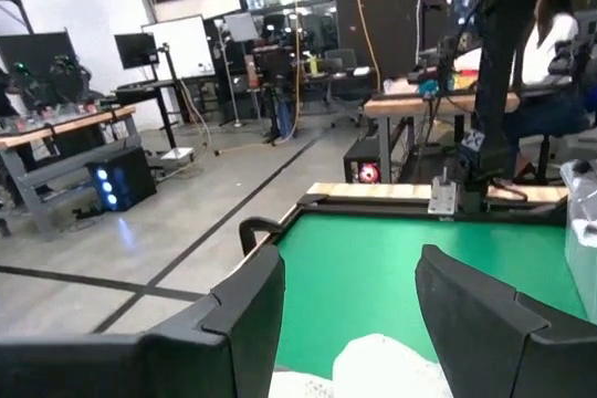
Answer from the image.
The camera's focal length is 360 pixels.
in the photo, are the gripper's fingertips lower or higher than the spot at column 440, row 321 In the photo, the gripper's fingertips appear higher than the spot at column 440, row 321.
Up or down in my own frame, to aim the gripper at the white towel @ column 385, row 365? It's down.
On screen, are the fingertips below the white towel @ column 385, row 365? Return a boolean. False.
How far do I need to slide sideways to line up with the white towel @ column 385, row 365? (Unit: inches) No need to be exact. For the white towel @ column 385, row 365: 2 inches right.
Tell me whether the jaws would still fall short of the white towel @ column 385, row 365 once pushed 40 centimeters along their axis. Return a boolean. false
